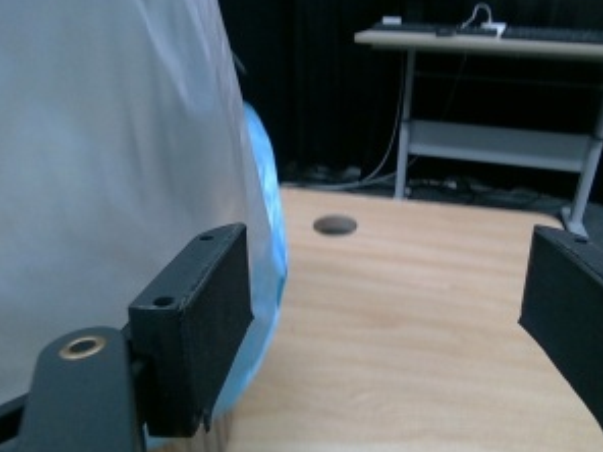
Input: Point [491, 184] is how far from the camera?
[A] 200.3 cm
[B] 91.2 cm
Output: A
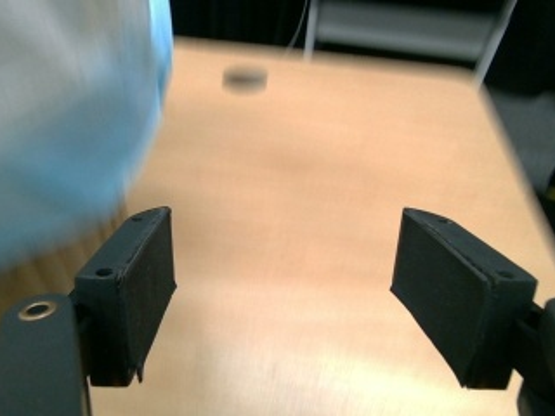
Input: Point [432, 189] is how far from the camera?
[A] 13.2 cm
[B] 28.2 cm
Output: B
